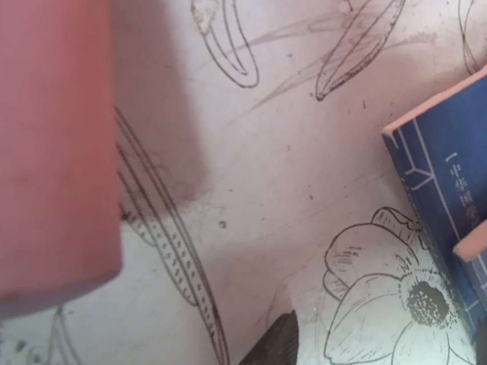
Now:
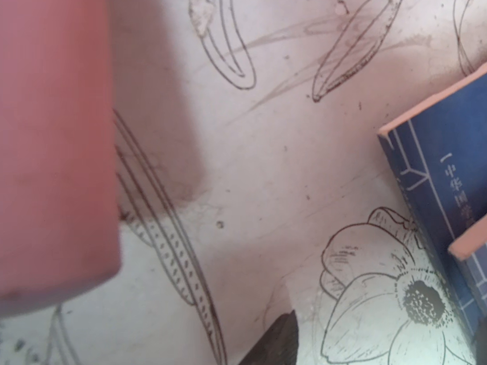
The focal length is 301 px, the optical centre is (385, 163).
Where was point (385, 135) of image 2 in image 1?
[390, 134]
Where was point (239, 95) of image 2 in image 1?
[241, 94]
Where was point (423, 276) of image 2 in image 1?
[427, 277]
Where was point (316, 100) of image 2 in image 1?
[319, 98]
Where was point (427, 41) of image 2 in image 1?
[432, 38]
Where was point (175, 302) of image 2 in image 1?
[177, 303]
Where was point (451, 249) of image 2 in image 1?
[456, 250]
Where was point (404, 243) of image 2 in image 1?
[408, 243]
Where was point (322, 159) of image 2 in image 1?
[325, 158]
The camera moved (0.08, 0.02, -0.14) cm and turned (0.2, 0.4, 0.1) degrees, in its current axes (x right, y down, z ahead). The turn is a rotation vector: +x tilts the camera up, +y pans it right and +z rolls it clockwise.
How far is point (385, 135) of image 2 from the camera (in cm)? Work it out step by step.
In image 1: (390, 134)
Lens distortion: small
With the camera's turn undone = (390, 134) rotated by (-0.2, -0.4, -0.1) degrees = (388, 135)
Shift in x = 388 − 385 = 3 px, too small to triangulate
Estimated depth ≈ 9.1 cm
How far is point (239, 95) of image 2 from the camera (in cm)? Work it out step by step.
In image 1: (241, 94)
Lens distortion: small, but non-square pixels can throw off triangulation
Estimated depth ≈ 8.9 cm
